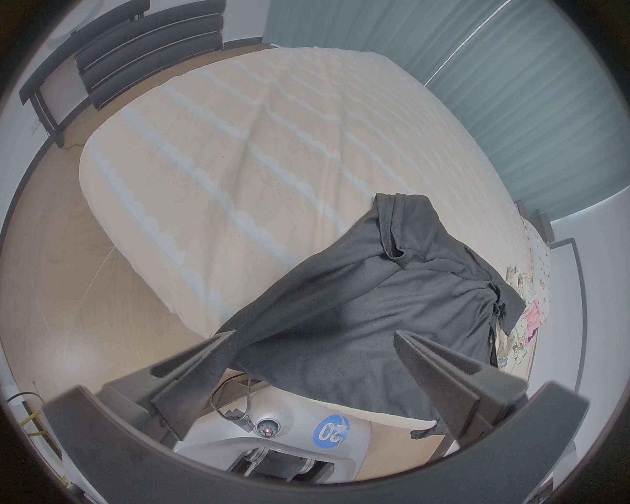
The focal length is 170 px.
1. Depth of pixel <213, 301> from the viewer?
About 139 mm.
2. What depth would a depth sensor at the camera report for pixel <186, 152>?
About 157 mm.
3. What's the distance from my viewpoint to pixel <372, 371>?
About 163 mm.
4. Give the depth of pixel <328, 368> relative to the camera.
About 152 mm.
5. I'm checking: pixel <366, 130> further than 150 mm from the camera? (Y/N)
Y.
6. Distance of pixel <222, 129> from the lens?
About 179 mm.
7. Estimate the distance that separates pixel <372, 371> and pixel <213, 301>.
About 184 mm.
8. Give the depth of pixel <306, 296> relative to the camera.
About 160 mm.
